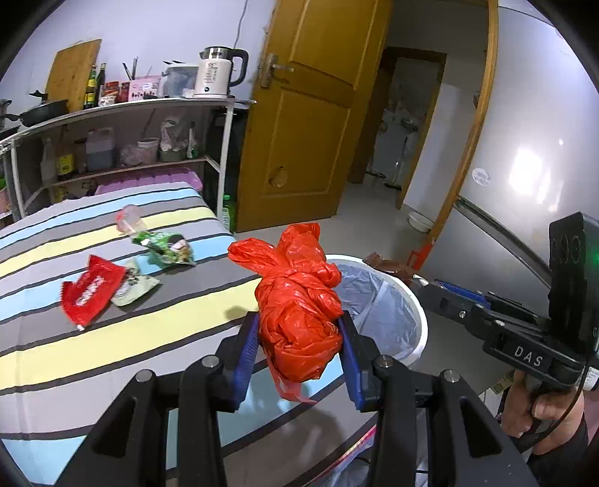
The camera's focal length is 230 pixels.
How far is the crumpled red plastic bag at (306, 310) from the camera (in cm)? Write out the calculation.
True span ~ 4.3 cm
Endpoints: (259, 328), (339, 298)
Span in pixels = sqrt((339 - 259)**2 + (328 - 298)**2) = 85 px
Distance from the camera = focal length * true span / span in pixels = 230 * 4.3 / 85 = 11.6 cm
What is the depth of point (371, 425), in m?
0.147
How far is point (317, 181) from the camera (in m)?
1.418
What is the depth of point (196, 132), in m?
1.038
